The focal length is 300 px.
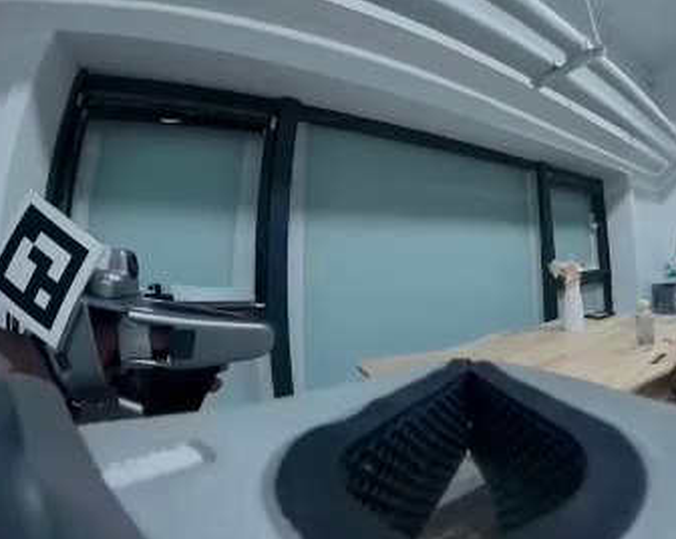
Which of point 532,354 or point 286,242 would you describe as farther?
point 286,242

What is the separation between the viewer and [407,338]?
146.2cm

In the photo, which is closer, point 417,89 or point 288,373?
point 417,89

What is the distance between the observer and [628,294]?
69.92 inches

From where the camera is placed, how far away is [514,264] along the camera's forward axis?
1.659 metres

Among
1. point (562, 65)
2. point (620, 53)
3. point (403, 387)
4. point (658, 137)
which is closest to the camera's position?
point (403, 387)

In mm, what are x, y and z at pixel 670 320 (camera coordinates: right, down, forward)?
(1405, 313, 829)

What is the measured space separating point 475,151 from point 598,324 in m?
1.132

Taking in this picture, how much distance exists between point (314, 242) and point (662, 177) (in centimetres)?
351.8

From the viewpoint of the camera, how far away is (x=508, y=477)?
0.078 metres

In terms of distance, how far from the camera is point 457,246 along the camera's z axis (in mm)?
1524

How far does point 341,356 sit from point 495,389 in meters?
1.344

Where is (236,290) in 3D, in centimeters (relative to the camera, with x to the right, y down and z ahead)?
(-40.9, 8.8, 130.6)

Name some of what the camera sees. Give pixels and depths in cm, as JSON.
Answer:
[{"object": "vase", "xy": [568, 300], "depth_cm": 109.7}, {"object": "light wooden table", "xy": [564, 348], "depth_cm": 87.7}]

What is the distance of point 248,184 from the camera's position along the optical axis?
1284 mm

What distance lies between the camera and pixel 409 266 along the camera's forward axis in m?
1.448

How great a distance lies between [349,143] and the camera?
133.7cm

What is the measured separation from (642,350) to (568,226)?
148.5 cm
